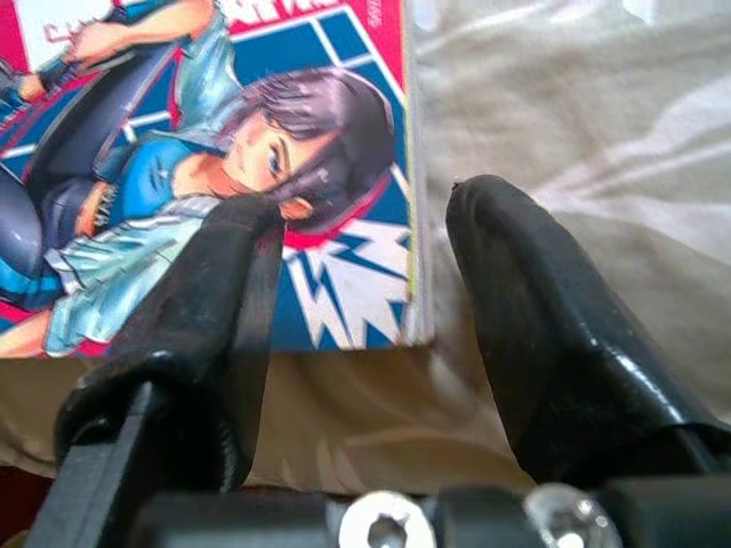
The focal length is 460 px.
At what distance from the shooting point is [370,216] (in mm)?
120

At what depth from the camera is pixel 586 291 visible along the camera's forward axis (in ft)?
0.20

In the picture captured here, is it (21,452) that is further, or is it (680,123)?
(21,452)

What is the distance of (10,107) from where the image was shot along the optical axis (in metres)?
0.17

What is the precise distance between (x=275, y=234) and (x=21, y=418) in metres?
0.15

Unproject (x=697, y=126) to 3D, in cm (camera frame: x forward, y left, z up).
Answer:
(10.5, -7.9, 3.4)

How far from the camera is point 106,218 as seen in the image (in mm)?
146

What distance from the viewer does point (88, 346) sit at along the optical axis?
13.4cm

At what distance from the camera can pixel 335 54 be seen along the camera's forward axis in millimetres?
135

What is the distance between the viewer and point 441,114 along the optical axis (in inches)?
4.89

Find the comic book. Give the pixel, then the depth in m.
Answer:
(227,150), 0.139 m

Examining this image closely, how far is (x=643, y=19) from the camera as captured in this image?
0.11m

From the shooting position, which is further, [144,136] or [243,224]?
[144,136]

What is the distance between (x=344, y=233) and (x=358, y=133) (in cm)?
3.0

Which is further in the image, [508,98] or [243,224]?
[508,98]

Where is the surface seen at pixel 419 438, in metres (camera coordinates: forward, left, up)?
(0.129, -0.017, -0.049)

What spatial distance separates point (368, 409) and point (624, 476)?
7.6cm

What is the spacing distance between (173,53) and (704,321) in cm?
17.4
